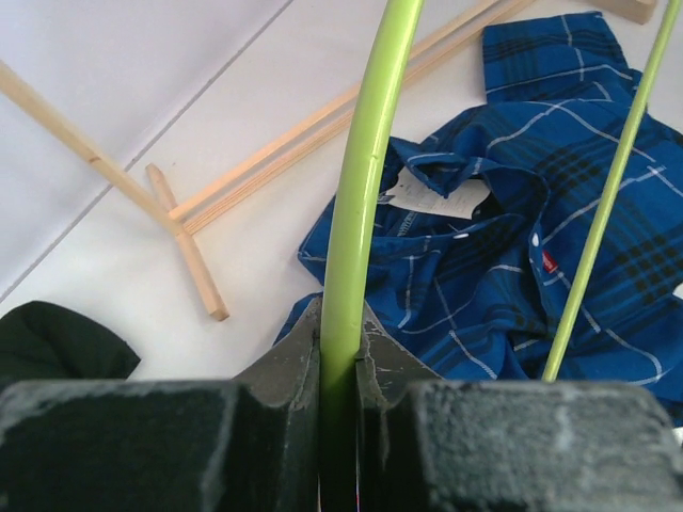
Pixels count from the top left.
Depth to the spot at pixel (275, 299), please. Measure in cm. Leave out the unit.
44.3
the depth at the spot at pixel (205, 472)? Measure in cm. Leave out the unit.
3.3
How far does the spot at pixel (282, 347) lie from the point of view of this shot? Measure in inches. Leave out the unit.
3.9
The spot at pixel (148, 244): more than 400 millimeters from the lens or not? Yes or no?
Yes.
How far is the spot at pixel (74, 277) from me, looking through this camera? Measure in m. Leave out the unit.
0.545
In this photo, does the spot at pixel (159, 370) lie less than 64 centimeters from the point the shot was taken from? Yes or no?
Yes.
